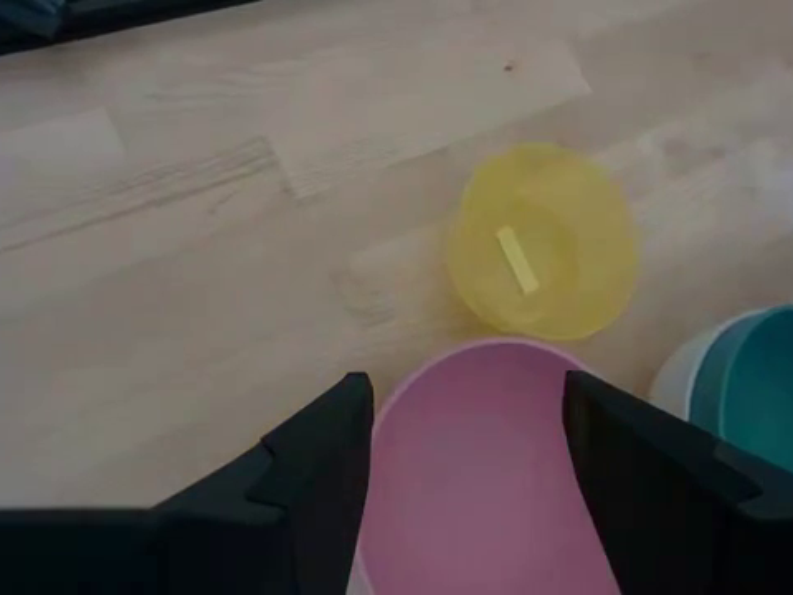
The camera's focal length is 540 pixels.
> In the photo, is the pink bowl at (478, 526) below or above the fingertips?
below
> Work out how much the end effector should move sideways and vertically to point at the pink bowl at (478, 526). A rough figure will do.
20 millimetres right, 172 millimetres down
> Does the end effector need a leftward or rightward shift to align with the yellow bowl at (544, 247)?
right
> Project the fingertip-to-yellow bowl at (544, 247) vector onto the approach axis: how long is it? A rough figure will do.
254 millimetres
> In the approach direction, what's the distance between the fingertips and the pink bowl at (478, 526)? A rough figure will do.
150 millimetres
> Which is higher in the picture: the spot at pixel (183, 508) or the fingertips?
the fingertips
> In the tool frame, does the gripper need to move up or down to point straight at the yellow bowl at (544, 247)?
down
